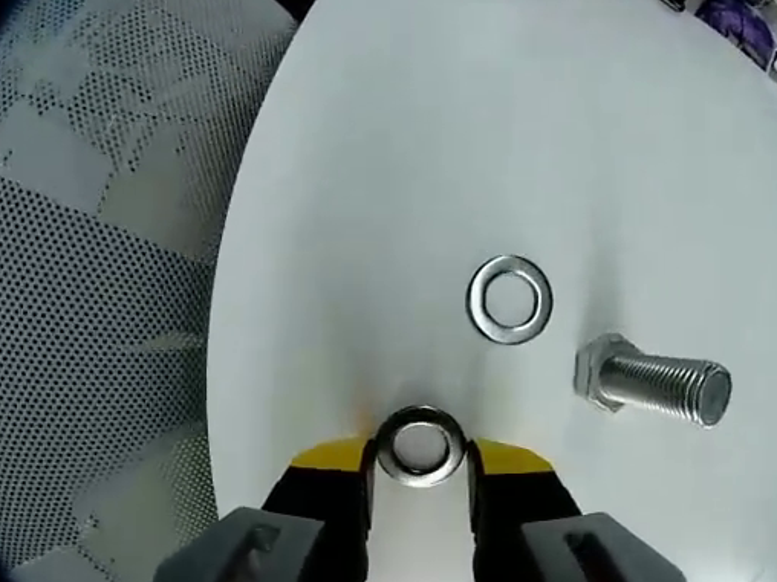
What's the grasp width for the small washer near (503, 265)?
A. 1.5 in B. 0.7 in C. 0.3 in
A.
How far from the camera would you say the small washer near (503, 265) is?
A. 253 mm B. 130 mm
B.
